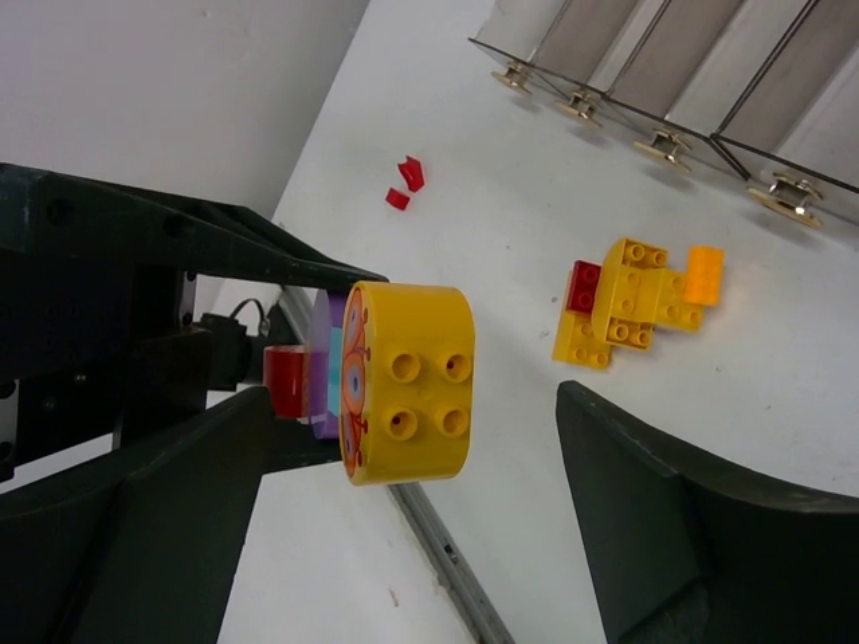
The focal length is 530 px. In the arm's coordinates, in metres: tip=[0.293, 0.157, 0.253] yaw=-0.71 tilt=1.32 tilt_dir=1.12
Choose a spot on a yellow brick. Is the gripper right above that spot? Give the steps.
Yellow brick: at (411, 383)
Where the gripper would land: (414, 394)
Error right in the picture ≈ 0.000 m
Error up in the picture ≈ 0.004 m
Picture right, in the arm's axes = (cos(yaw), sin(yaw)) = (cos(-0.71), sin(-0.71)) = (0.758, -0.652)
Picture up, in the arm's axes = (-sin(yaw), cos(yaw)) = (0.652, 0.758)
Move = error right × picture right + error up × picture up = 0.000 × (0.758, -0.652) + 0.004 × (0.652, 0.758) = (0.003, 0.003) m
Goal = tip + move = (0.293, 0.157) + (0.003, 0.003) = (0.296, 0.160) m
Length of the move = √(0.003² + 0.003²) = 0.004 m
Lined up (within 0.02 m)? 0.004 < 0.02, so yes
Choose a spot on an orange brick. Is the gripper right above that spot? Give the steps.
Orange brick: at (705, 275)
Where the gripper would land: (414, 394)
Error right in the picture ≈ 0.024 m
Error up in the picture ≈ 0.089 m
Picture right, in the arm's axes = (cos(yaw), sin(yaw)) = (cos(-0.71), sin(-0.71)) = (0.758, -0.652)
Picture up, in the arm's axes = (-sin(yaw), cos(yaw)) = (0.652, 0.758)
Move = error right × picture right + error up × picture up = 0.024 × (0.758, -0.652) + 0.089 × (0.652, 0.758) = (0.076, 0.052) m
Goal = tip + move = (0.293, 0.157) + (0.076, 0.052) = (0.369, 0.209) m
Length of the move = √(0.076² + 0.052²) = 0.092 m
Lined up (within 0.02 m)? 0.092 ≥ 0.02, so no
